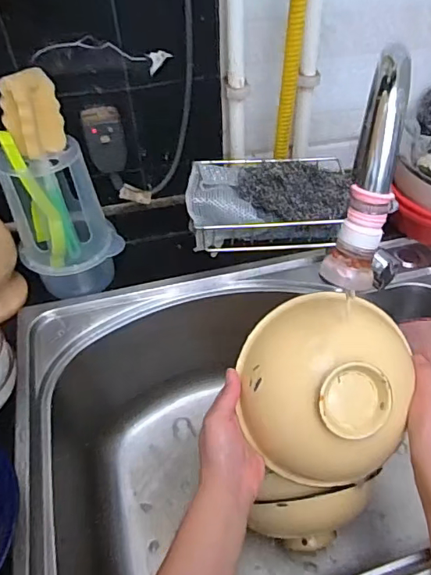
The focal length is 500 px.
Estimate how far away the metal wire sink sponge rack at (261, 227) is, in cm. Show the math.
Edges: (184, 204), (346, 199)
True size ~ 18.0 cm
Apparent size = sqrt((346 - 184)**2 + (204 - 199)**2) = 162 px
Distance = focal length * true size / apparent size = 500 * 18.0 / 162 = 55.6 cm
